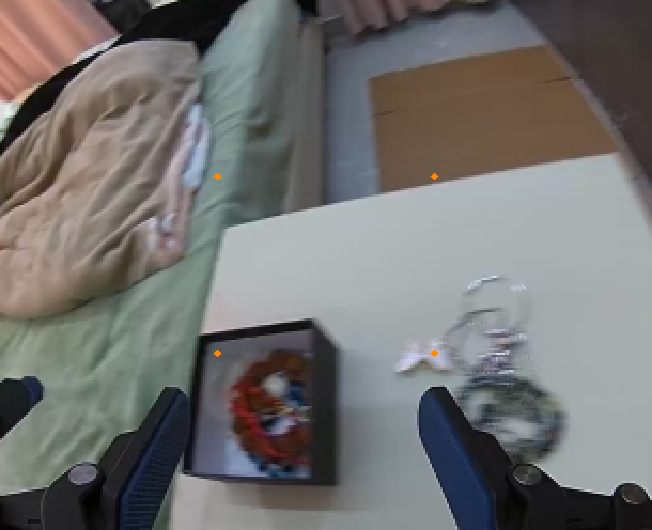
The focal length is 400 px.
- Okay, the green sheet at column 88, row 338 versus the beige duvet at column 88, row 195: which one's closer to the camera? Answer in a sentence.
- In this photo, of the green sheet at column 88, row 338 and the beige duvet at column 88, row 195, the one closer to the camera is the green sheet.
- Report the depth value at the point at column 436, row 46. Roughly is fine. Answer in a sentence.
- The photo places the point at column 436, row 46 at a depth of 130 cm.
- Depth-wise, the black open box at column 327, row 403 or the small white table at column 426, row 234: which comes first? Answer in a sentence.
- In the depth comparison of the black open box at column 327, row 403 and the small white table at column 426, row 234, the closer one is the black open box.
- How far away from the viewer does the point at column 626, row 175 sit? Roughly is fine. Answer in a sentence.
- From the lens, the point at column 626, row 175 is about 29 cm away.
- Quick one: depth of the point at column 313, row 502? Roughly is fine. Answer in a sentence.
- The point at column 313, row 502 lies at roughly 26 cm from the camera.
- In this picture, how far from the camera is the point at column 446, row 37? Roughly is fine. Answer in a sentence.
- Relative to the camera, the point at column 446, row 37 sits at a depth of 131 cm.
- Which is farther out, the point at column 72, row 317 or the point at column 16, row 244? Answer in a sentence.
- Checking the point at column 72, row 317 against the point at column 16, row 244, the farther from the camera turns out to be the point at column 16, row 244.
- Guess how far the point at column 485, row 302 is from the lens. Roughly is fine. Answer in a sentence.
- The distance between the lens and the point at column 485, row 302 is 30 cm.
